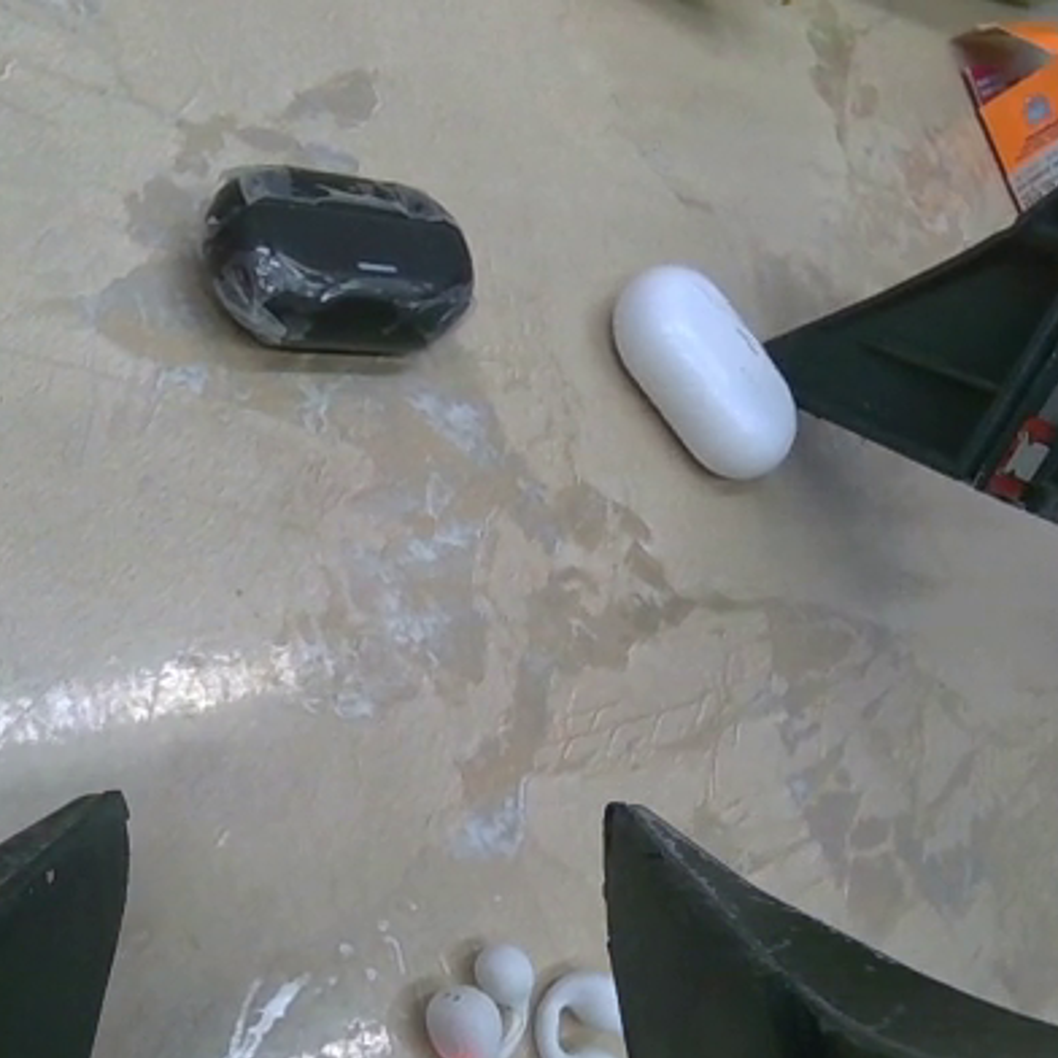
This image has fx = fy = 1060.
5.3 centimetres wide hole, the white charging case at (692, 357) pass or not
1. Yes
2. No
1.
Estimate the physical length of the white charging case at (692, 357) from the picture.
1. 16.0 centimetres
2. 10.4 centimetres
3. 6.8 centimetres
3.
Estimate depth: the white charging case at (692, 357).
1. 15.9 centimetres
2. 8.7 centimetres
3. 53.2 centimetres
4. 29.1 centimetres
4.
